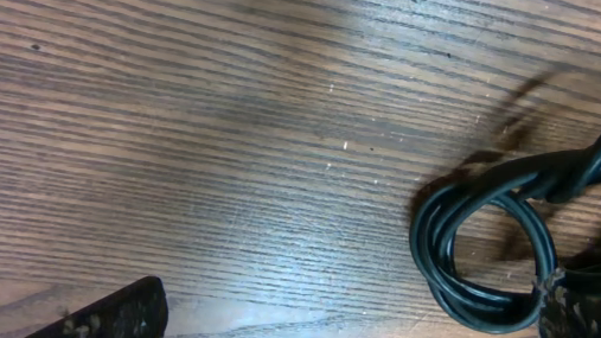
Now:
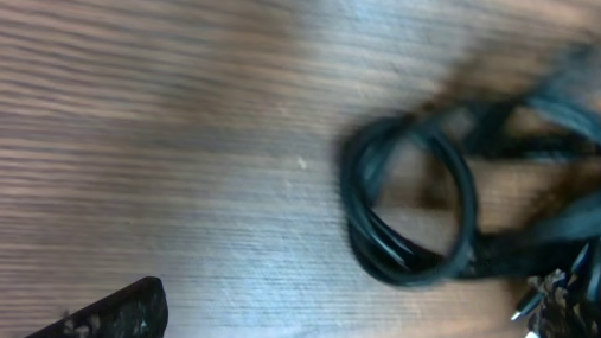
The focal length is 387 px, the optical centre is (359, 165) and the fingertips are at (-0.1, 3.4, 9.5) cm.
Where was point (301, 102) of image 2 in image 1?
[349, 80]
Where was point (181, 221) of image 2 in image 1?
[218, 191]
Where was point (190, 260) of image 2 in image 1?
[222, 231]
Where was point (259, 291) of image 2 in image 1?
[287, 270]
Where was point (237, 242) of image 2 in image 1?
[271, 218]
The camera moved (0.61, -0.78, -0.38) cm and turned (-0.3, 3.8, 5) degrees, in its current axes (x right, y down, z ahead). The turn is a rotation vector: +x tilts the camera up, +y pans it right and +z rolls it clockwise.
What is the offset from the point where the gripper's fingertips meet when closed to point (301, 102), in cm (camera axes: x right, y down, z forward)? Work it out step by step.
In image 1: (349, 80)
Lens distortion: small
Corrected for the turn = (349, 80) rotated by (0.3, -3.8, -5) degrees = (316, 80)
Shift in y = 80 - 102 = -22 px
Pixels from centre = 80 - 165 = -85 px
Depth = (focal length * move down - pixels from centre * move ahead) / shift = (387 * (-0.78) - (-85) * (-0.38)) / (-22) = (-301.86 - 32.3) / (-22) = -334.16 / (-22) = 15.2 cm
Right of the camera = (x - centre x) * depth / focal length = (301 - 359) * 15.2 / 387 = -2.3 cm
Down from the camera = (y - centre y) * depth / focal length = (102 - 165) * 15.2 / 387 = -2.5 cm
From the fingertips = (right, down, depth) - fingertips = (-2.3, -2.5, 15.2) - (-0.1, 3.4, 9.5) = (-2.2, -5.9, 5.7) cm
Between the fingers? no
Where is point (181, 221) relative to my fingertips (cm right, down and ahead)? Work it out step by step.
In image 1: (218, 191)
Lens distortion: small
Corrected for the turn = (218, 191) rotated by (0.3, -3.8, -5) degrees = (191, 203)
Shift in y = 203 - 221 = -18 px
Pixels from centre = 203 - 165 = 38 px
Depth = (focal length * move down - pixels from centre * move ahead) / shift = (387 * (-0.78) - 38 * (-0.38)) / (-18) = (-301.86 - (-14.44)) / (-18) = -287.42 / (-18) = 16.0 cm
Right of the camera = (x - centre x) * depth / focal length = (181 - 359) * 16.0 / 387 = -7.4 cm
Down from the camera = (y - centre y) * depth / focal length = (221 - 165) * 16.0 / 387 = 2.3 cm
From the fingertips = (right, down, depth) - fingertips = (-7.4, 2.3, 16.0) - (-0.1, 3.4, 9.5) = (-7.3, -1.1, 6.5) cm
Between the fingers? no
